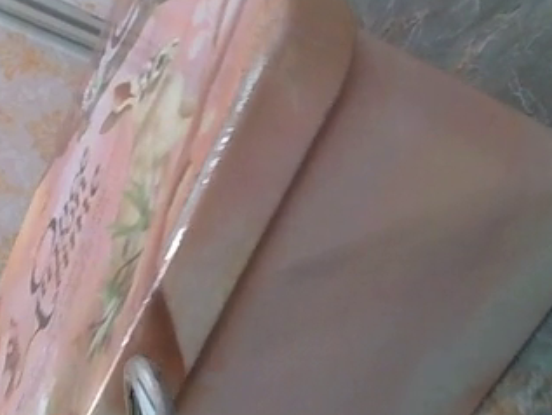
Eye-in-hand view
- Give a pixel on a tin, and its distance along the optical axis in centimeters.
= (138, 194), 14.3 cm
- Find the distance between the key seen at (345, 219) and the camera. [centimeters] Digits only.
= no key in view
